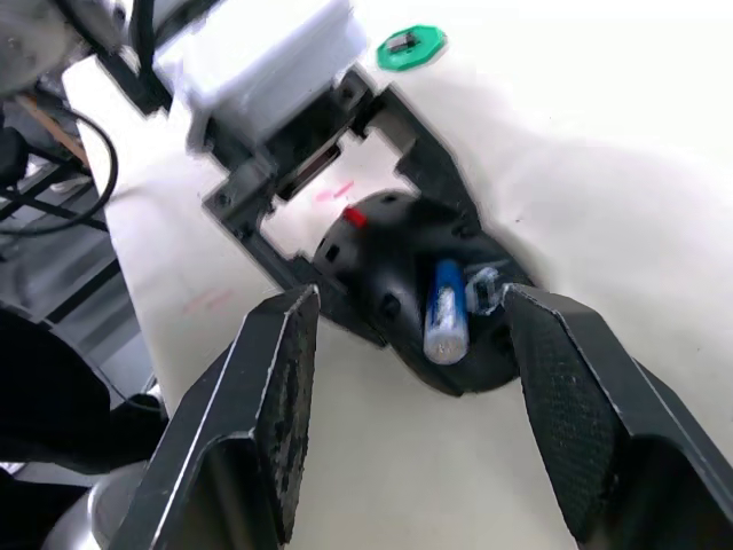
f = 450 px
Input: Which one's further back, point (589, 512) or point (489, 309)?
Output: point (489, 309)
Input: Which one's further back, point (537, 220) or point (416, 363)?
Output: point (537, 220)
Input: Which one's further back, point (173, 309) or point (467, 400)?
Output: point (173, 309)
Input: Depth to point (439, 174), please. I need it in centimetres.
Output: around 18.1 cm
